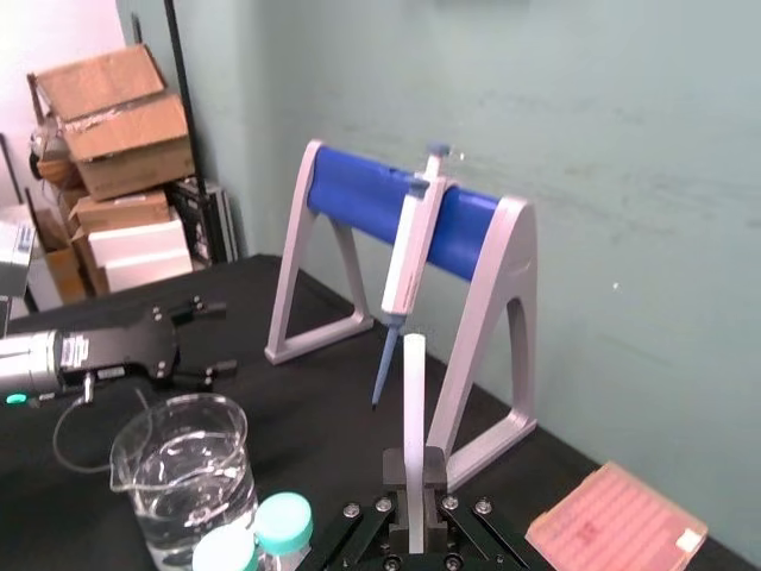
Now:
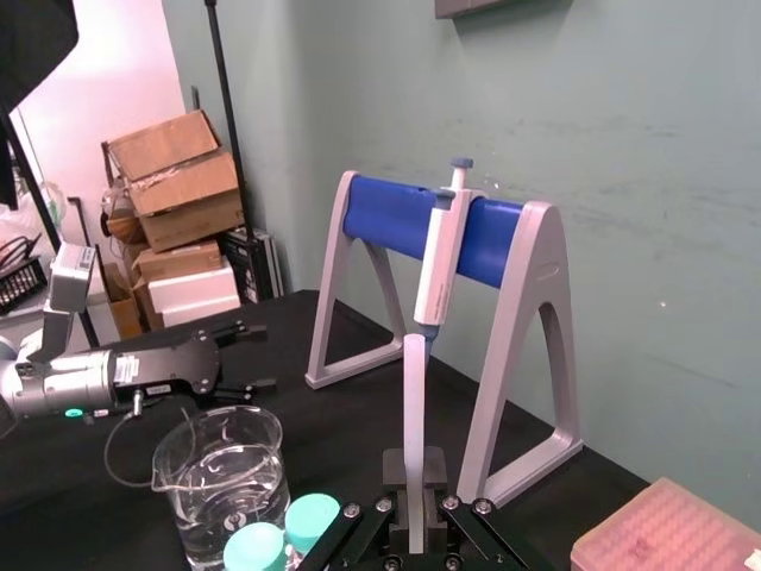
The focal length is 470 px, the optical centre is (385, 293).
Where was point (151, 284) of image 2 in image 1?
[92, 236]
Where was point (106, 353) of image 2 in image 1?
[51, 334]
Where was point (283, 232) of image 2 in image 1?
[237, 185]
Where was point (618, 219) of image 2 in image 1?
[580, 200]
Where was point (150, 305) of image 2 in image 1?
[91, 258]
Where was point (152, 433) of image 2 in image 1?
[102, 411]
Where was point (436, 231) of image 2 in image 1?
[409, 221]
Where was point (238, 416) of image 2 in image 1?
[200, 406]
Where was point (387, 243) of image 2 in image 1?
[354, 223]
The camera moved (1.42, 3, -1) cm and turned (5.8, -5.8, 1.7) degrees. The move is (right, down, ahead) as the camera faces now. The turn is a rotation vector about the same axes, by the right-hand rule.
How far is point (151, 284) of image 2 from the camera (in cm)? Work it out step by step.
In image 1: (92, 236)
Lens distortion: small
Without the rotation = (92, 236) rotated by (-5.8, 5.8, -1.7) degrees = (155, 293)
Disparity in y = 293 - 284 = 9 px, too small to triangulate
Estimated depth ~ 166.0 cm
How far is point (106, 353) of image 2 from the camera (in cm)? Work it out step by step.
In image 1: (51, 334)
Lens distortion: small
Without the rotation = (51, 334) rotated by (-5.8, 5.8, -1.7) degrees = (116, 387)
Disparity in y = 387 - 353 = 34 px
Pixels from centre = 387 - 293 = 94 px
Depth = (focal length * move down - pixels from centre * move ahead) / disparity = (470 * 3 - 94 * (-1)) / 34 = (1410 - (-94)) / 34 = 1504 / 34 = 44.2 cm
